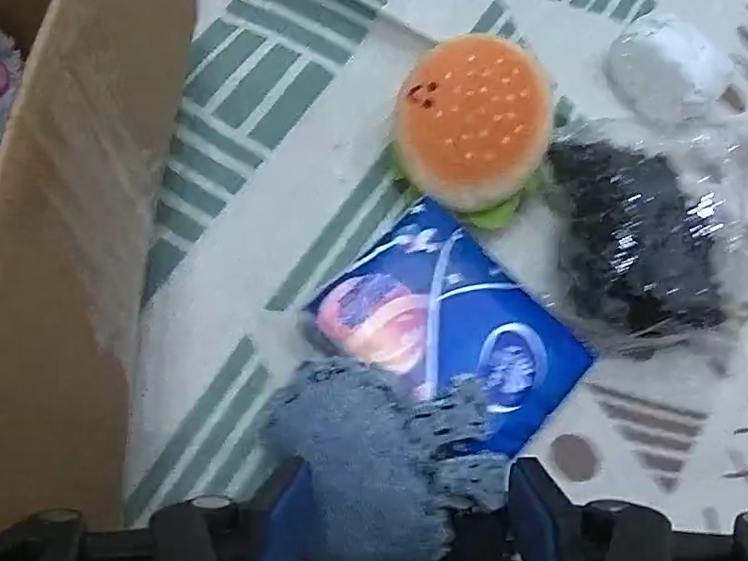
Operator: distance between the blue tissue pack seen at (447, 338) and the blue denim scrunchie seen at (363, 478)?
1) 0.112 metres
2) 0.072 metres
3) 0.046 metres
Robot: 3) 0.046 metres
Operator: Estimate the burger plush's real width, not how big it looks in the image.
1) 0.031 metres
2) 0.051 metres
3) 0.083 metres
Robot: 2) 0.051 metres
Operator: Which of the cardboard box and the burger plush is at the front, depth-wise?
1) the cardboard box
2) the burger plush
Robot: 1) the cardboard box
